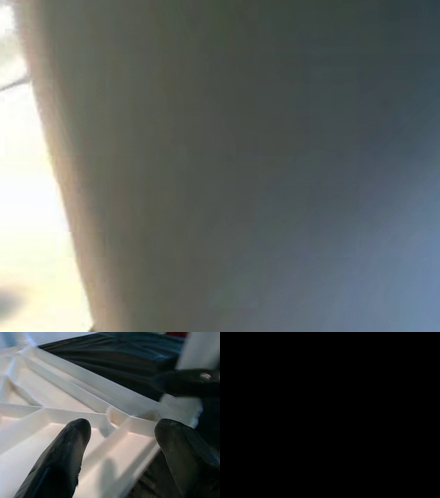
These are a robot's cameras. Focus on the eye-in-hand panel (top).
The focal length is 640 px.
The camera depth at the blurred white leg at column 385, row 216 is 5.0 cm.
Measured point to point, the blurred white leg at column 385, row 216 and the spot at column 141, row 97 are 2.2 cm apart.
In this image, the depth of the spot at column 398, row 21 is roughly 4.6 cm.
The distance from the camera to the spot at column 312, row 86 is 4.9 cm.
